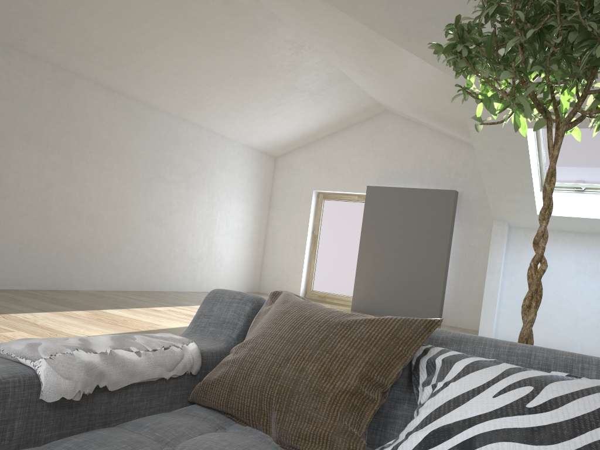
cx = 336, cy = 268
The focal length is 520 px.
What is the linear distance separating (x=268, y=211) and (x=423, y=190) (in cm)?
338

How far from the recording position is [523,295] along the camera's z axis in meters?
7.45

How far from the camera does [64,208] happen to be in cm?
669

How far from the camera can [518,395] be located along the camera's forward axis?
992mm

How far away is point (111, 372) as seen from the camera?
1.12 metres

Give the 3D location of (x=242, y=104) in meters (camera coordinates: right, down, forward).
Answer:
(-1.47, -2.59, 8.20)

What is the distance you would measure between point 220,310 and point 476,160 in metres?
7.83

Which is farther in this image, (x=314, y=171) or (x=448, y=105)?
(x=314, y=171)

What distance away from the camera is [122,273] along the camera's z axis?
24.9 ft

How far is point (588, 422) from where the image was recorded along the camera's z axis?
3.05 feet

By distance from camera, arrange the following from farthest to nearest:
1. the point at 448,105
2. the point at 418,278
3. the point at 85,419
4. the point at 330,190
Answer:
1. the point at 330,190
2. the point at 418,278
3. the point at 448,105
4. the point at 85,419

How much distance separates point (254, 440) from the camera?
1.16 meters

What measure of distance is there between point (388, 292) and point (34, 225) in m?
5.37

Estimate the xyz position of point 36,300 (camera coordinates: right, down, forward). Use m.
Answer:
(-3.23, 0.35, 5.61)

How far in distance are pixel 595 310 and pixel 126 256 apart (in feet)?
21.8

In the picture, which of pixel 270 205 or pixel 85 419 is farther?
pixel 270 205

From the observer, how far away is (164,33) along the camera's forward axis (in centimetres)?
620

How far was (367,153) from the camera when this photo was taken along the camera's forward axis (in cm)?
965

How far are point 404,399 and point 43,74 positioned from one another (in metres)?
6.73

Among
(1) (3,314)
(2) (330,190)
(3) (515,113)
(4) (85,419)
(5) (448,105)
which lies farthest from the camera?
(2) (330,190)

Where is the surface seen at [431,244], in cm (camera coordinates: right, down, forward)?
(159, -39, 867)

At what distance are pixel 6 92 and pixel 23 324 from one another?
324cm

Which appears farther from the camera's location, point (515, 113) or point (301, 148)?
point (301, 148)
